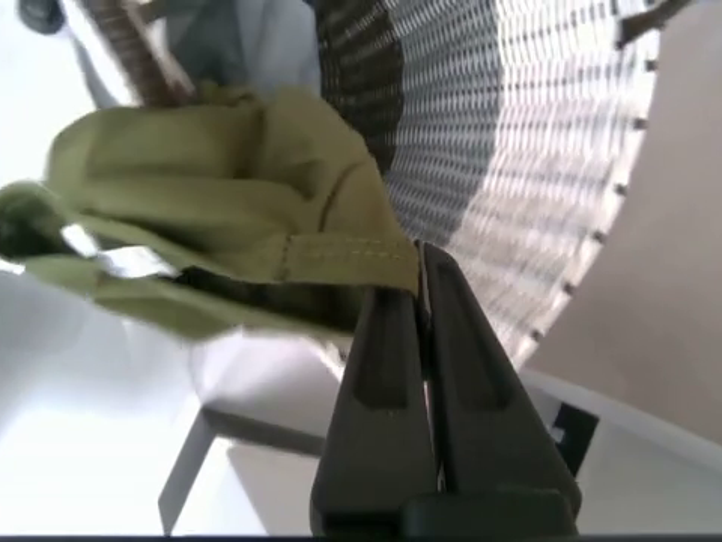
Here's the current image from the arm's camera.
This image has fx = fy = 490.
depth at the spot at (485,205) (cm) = 43.5
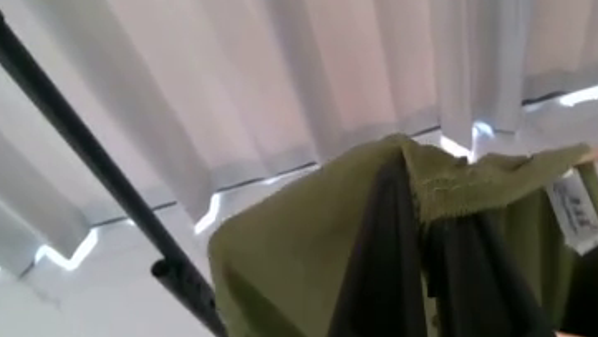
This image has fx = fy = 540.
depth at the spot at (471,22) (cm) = 130.1
